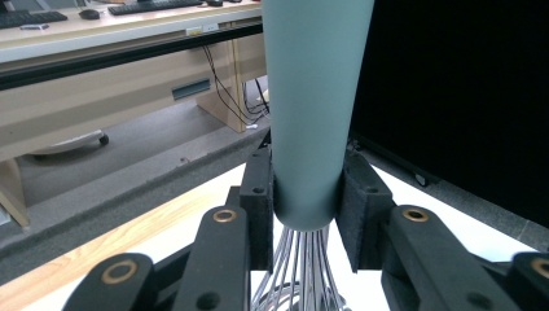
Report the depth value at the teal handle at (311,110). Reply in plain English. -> About 72 millimeters.
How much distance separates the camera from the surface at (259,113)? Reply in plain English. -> Somewhere near 1926 millimeters.
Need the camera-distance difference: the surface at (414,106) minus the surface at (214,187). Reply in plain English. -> The surface at (414,106) is farther by 616 millimeters.
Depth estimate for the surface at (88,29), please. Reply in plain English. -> Approximately 1046 millimeters.
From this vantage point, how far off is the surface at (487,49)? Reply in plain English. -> About 864 millimeters.
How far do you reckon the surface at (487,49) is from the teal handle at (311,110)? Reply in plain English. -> About 1076 millimeters apart.
